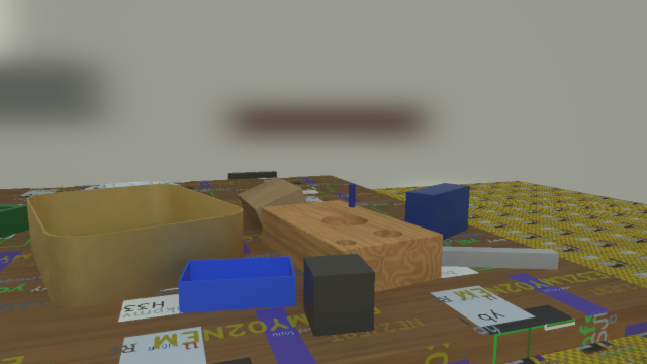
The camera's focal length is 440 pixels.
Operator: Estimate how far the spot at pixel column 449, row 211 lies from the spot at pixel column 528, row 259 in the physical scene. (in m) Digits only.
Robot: 0.137
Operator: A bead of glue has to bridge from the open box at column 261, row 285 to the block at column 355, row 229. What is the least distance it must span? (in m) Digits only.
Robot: 0.024
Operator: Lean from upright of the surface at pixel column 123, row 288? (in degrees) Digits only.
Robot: 0
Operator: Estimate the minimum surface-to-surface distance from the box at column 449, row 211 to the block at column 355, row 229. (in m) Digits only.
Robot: 0.057
